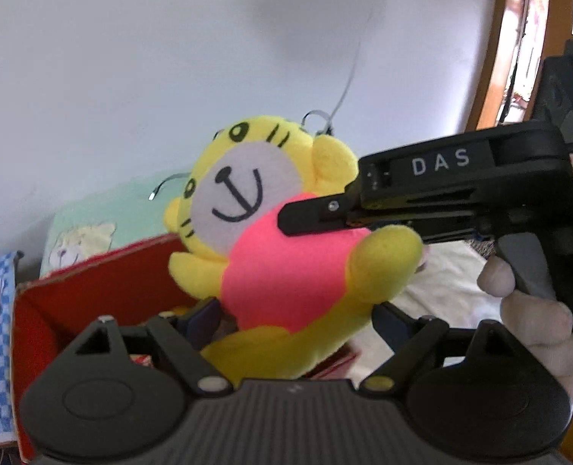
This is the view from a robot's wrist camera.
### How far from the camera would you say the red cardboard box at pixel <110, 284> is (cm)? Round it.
25 centimeters.

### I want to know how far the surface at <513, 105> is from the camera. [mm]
1247 millimeters.

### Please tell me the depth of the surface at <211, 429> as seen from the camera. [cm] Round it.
4 centimeters.

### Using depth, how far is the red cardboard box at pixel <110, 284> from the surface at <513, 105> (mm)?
2116 millimeters.

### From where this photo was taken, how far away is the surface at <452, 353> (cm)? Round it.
8 centimeters.

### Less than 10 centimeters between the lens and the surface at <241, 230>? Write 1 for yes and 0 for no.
0

